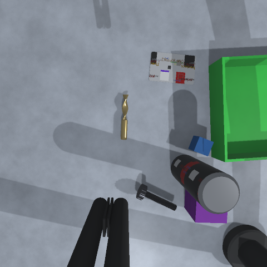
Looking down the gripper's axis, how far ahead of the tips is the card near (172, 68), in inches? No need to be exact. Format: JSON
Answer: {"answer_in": 9}
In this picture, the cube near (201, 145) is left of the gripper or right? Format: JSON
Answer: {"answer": "right"}
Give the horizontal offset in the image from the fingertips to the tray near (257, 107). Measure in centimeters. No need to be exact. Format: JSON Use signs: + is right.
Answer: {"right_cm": 26}
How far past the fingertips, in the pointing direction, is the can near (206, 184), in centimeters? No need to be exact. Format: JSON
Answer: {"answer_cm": 10}
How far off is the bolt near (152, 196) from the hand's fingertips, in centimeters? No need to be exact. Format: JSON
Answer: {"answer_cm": 23}
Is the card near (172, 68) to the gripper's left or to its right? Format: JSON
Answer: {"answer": "right"}
